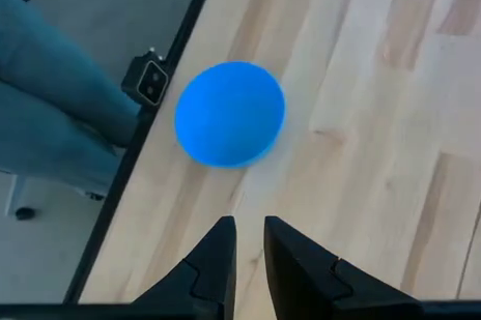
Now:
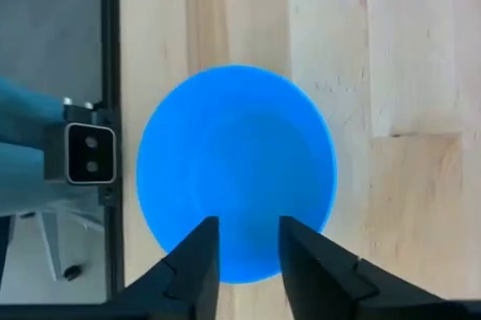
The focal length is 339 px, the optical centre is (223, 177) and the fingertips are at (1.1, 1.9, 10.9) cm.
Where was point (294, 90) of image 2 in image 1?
[278, 88]
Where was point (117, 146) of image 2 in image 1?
[165, 88]
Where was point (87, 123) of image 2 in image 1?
[158, 65]
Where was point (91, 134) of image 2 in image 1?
[157, 72]
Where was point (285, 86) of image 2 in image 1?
[274, 84]
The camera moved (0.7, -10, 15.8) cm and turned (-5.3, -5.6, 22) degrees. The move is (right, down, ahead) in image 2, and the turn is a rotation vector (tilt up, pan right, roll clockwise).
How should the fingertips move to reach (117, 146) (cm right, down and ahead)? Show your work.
Match in image 1: (165, 88)
Lens distortion: small
Corrected for the turn = (165, 88) rotated by (5.3, 5.6, -22) degrees = (162, 79)
Parallax in y = 79 - 146 = -67 px
Pixels from centre = 79 - 177 = -98 px
Depth = (focal length × move down - pixels from centre × move ahead) / parallax = (339 × (-10) - (-98) × 15.8) / (-67) = (-3390 - (-1548.4)) / (-67) = -1841.6 / (-67) = 27.5 cm
Right of the camera = (x - centre x) × depth / focal length = (117 - 223) × 27.5 / 339 = -8.6 cm
Down from the camera = (y - centre y) × depth / focal length = (146 - 177) × 27.5 / 339 = -2.5 cm
Offset = (right, down, depth) - fingertips = (-8.6, -2.5, 27.5) - (1.1, 1.9, 10.9) = (-9.7, -4.4, 16.6) cm
Would the fingertips close on that exact spot? no
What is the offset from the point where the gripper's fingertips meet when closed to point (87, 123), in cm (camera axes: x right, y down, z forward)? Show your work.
Match in image 1: (158, 65)
Lens distortion: small
Corrected for the turn = (158, 65) rotated by (5.3, 5.6, -22) degrees = (146, 60)
Parallax in y = 60 - 123 = -63 px
Pixels from centre = 60 - 177 = -117 px
Depth = (focal length × move down - pixels from centre × move ahead) / parallax = (339 × (-10) - (-117) × 15.8) / (-63) = (-3390 - (-1848.6)) / (-63) = -1541.4 / (-63) = 24.5 cm
Right of the camera = (x - centre x) × depth / focal length = (87 - 223) × 24.5 / 339 = -9.8 cm
Down from the camera = (y - centre y) × depth / focal length = (123 - 177) × 24.5 / 339 = -3.9 cm
Offset = (right, down, depth) - fingertips = (-9.8, -3.9, 24.5) - (1.1, 1.9, 10.9) = (-10.9, -5.8, 13.6) cm
Would the fingertips close on that exact spot? no
